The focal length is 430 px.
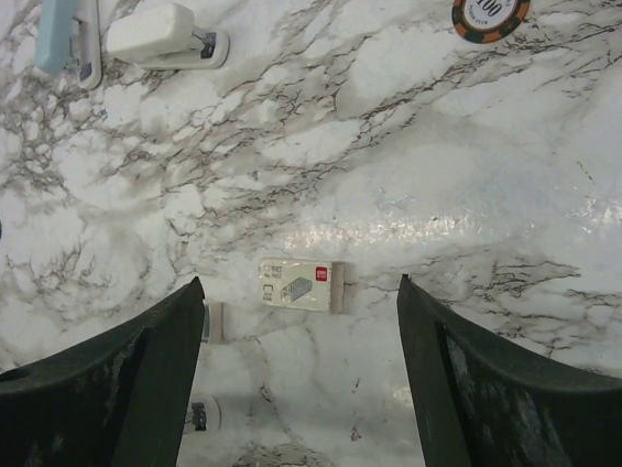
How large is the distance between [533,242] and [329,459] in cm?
17.6

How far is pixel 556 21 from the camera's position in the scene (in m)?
0.215

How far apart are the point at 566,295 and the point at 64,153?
0.461 meters

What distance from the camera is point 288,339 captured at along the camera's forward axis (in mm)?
286

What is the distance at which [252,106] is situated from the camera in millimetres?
316

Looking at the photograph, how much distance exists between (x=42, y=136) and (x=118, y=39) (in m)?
0.197

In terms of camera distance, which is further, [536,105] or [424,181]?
[424,181]

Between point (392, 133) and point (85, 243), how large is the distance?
0.317 metres

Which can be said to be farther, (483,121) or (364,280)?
(364,280)

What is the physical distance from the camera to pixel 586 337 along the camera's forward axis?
0.653 feet

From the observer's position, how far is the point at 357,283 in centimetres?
26.3

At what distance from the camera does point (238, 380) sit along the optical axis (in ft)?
1.007

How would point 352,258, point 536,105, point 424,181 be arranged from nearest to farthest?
1. point 536,105
2. point 424,181
3. point 352,258

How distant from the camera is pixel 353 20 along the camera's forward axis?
0.276 metres

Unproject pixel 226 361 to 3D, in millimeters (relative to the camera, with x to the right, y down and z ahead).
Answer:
(-62, 93, 314)

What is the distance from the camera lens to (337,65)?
28.1 cm

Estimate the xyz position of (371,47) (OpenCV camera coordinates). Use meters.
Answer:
(0.038, -0.115, 0.268)

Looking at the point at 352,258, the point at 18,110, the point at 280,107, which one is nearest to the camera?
the point at 352,258

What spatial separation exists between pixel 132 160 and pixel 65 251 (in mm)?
130

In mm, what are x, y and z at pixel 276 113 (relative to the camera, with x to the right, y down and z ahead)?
(-24, -83, 304)

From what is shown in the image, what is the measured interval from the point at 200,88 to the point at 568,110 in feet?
0.853

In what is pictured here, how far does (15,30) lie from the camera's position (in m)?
0.519

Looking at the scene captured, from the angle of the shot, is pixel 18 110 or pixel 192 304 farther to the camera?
pixel 18 110
